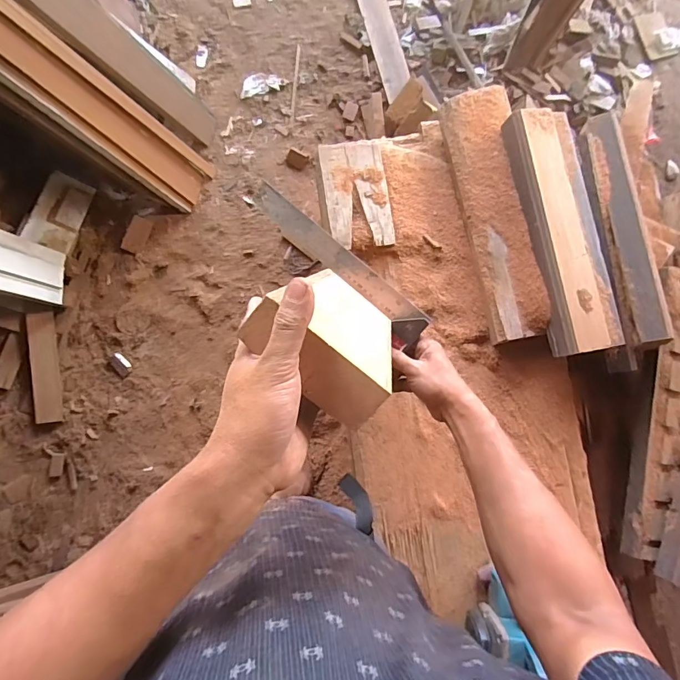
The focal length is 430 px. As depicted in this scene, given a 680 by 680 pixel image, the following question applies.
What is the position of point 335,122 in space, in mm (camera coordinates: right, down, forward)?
(-14, -750, 1497)

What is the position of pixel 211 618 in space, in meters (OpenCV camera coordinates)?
(-0.091, 0.196, 0.306)

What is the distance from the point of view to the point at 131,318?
4.490 ft

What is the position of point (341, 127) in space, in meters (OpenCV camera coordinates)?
(0.005, -0.731, 1.496)

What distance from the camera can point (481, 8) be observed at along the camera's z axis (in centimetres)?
147.5

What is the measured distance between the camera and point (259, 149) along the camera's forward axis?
1455 millimetres

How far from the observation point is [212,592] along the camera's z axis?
13.63 inches

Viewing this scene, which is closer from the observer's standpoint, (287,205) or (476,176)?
(287,205)

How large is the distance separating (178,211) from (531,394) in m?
1.157

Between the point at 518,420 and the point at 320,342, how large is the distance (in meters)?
0.602

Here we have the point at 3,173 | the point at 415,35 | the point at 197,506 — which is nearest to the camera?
the point at 197,506

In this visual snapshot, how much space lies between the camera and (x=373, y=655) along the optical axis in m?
0.276

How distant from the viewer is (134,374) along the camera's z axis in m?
1.350

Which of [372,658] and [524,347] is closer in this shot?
[372,658]

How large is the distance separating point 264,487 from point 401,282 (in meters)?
0.588

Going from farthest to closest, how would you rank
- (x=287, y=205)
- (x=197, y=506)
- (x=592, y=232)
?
1. (x=592, y=232)
2. (x=287, y=205)
3. (x=197, y=506)

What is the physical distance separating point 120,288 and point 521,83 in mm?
1505

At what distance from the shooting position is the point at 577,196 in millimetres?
763

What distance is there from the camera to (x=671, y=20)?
1.696 meters

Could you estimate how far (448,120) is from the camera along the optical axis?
820 millimetres

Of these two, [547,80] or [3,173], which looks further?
[547,80]

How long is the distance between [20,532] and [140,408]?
1.589 ft

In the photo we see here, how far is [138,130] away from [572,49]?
1.466 meters
